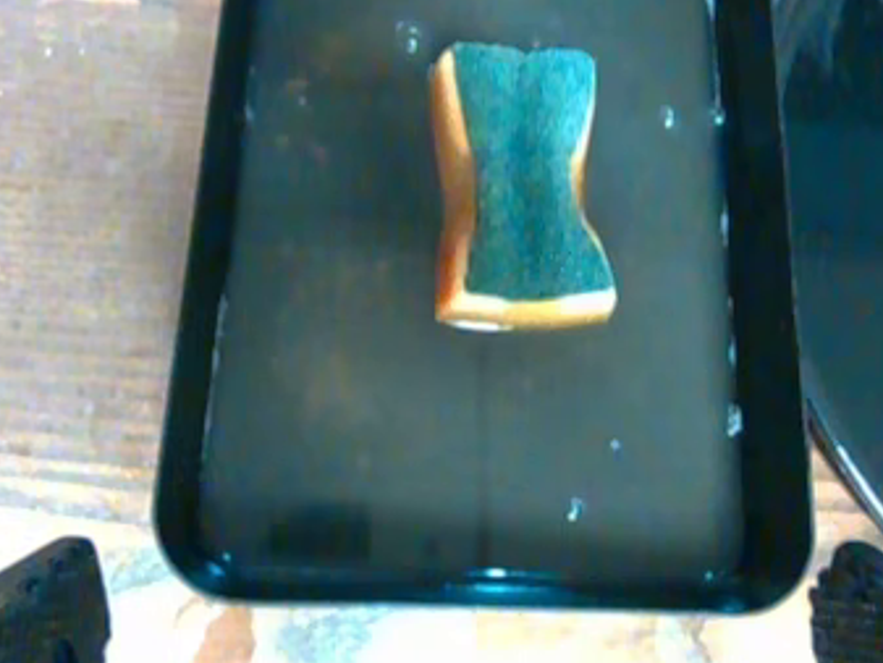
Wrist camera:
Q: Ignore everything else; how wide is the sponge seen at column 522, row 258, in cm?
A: ~4.7 cm
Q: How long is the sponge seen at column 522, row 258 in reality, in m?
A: ~0.093 m
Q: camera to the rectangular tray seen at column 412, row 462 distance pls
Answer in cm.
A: ~27.1 cm
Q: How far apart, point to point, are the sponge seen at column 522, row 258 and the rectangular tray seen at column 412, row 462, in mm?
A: ~73 mm
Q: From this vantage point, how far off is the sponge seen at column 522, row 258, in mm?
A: ~267 mm
